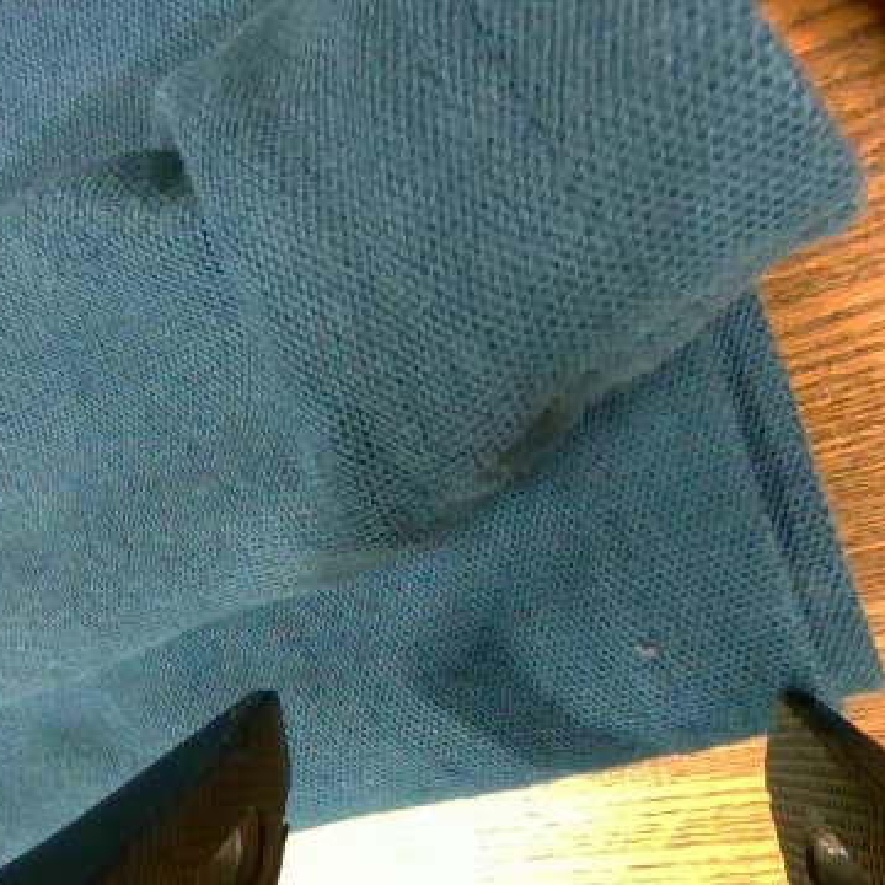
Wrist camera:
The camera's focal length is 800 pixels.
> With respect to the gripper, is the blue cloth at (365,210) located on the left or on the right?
My answer: left.
